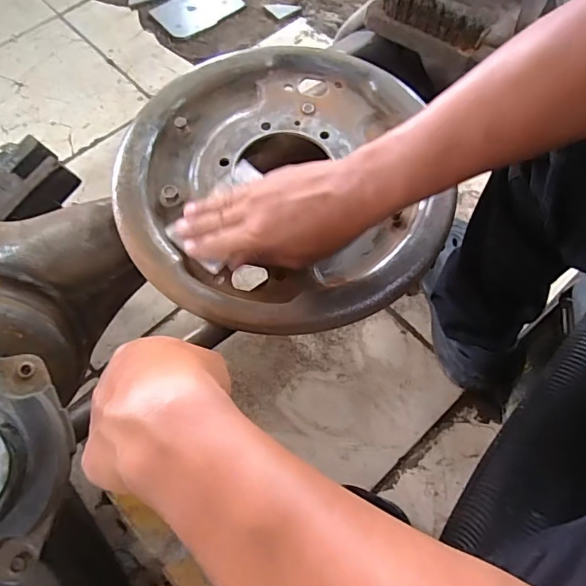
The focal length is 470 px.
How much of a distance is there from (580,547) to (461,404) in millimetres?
435

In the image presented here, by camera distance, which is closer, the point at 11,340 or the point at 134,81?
the point at 11,340

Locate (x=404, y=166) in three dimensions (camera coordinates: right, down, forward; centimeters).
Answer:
(7.6, -8.6, 32.2)

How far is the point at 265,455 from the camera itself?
0.190m

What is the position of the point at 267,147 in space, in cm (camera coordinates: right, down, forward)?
(-2.5, -14.2, 46.1)

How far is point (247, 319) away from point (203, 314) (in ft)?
0.114

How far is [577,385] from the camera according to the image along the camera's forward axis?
18.77 inches

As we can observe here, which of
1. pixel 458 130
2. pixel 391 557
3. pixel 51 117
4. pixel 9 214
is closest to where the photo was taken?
pixel 391 557

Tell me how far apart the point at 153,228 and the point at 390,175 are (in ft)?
0.652

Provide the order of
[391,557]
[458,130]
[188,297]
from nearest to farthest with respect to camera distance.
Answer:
1. [391,557]
2. [458,130]
3. [188,297]

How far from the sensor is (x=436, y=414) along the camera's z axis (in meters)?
0.684

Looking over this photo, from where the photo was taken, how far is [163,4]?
41.59 inches

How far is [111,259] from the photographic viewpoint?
1.403 feet

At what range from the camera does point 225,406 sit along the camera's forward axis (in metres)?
0.201

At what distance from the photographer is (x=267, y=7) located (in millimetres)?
1058

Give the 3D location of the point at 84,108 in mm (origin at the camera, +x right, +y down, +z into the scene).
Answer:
(-413, -367, 938)

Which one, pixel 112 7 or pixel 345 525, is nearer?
pixel 345 525

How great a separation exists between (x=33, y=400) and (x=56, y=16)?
1054 mm

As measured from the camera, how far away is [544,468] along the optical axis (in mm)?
453

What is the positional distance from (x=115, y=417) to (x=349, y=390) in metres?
0.532

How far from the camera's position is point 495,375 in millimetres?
639

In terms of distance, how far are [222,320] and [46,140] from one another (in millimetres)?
739

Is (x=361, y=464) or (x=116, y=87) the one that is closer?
(x=361, y=464)
